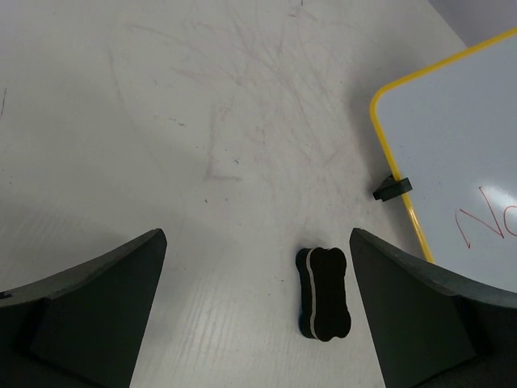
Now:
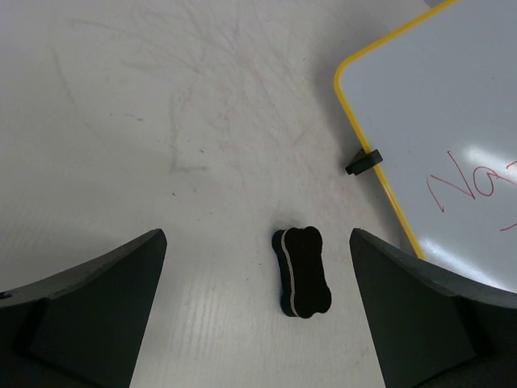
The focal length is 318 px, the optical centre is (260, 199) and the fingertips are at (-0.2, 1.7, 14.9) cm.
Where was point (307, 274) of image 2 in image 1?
[329, 296]
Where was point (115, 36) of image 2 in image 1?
[166, 43]
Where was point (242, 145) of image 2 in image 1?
[276, 159]
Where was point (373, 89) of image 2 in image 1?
[409, 118]
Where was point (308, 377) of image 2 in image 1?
out of view
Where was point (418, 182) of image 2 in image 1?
[446, 215]
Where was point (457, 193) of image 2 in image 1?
[486, 230]
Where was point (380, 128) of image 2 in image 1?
[412, 157]
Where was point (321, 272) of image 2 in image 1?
[343, 296]
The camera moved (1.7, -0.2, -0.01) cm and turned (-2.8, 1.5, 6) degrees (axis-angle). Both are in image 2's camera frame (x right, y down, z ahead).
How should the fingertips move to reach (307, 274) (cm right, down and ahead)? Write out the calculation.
Match in image 1: (329, 296)
Lens distortion: small
Without the rotation = (329, 296) rotated by (2.8, -1.5, -6) degrees = (328, 272)
Parallax in x = 328 − 307 = 21 px
Pixels from centre = 328 − 260 = 68 px
Depth = (focal length × move right − pixels from centre × move ahead) ÷ parallax = (318 × 1.7 − 68 × (-0.01)) ÷ 21 = (540.6 − (-0.68)) ÷ 21 = 541.28 ÷ 21 = 25.8 cm
Right of the camera = (x − centre x) × depth ÷ focal length = (307 − 260) × 25.8 ÷ 318 = 3.8 cm
Down from the camera = (y − centre y) × depth ÷ focal length = (274 − 199) × 25.8 ÷ 318 = 6.1 cm
Offset = (right, down, depth) − fingertips = (3.8, 6.1, 25.8) − (-0.2, 1.7, 14.9) = (4.0, 4.4, 10.9) cm
Would the fingertips close on that exact spot? no
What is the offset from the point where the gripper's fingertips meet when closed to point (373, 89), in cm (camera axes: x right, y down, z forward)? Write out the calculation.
Match in image 1: (409, 118)
Lens distortion: small
Without the rotation = (409, 118) rotated by (2.8, -1.5, -6) degrees = (391, 87)
Parallax in x = 391 − 373 = 18 px
Pixels from centre = 391 − 260 = 131 px
Depth = (focal length × move right − pixels from centre × move ahead) ÷ parallax = (318 × 1.7 − 131 × (-0.01)) ÷ 18 = (540.6 − (-1.31)) ÷ 18 = 541.91 ÷ 18 = 30.1 cm
Right of the camera = (x − centre x) × depth ÷ focal length = (373 − 260) × 30.1 ÷ 318 = 10.7 cm
Down from the camera = (y − centre y) × depth ÷ focal length = (89 − 199) × 30.1 ÷ 318 = -10.4 cm
Offset = (right, down, depth) − fingertips = (10.7, -10.4, 30.1) − (-0.2, 1.7, 14.9) = (10.9, -12.1, 15.2) cm
Would the fingertips close on that exact spot? no
